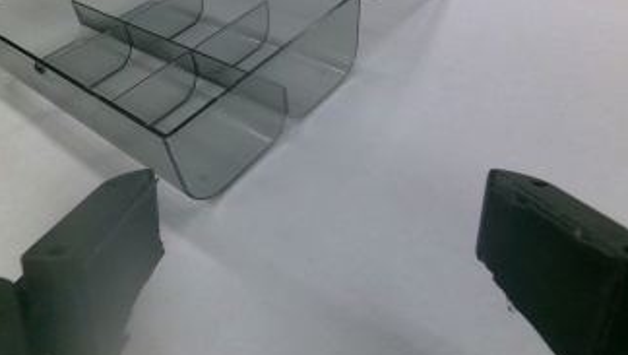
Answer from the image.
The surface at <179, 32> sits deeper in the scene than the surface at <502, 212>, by 179 mm.
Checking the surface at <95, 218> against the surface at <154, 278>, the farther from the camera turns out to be the surface at <154, 278>.
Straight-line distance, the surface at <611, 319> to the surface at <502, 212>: 26 mm.
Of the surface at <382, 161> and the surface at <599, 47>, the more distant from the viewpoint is the surface at <599, 47>.
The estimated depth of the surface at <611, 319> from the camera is 67 mm.
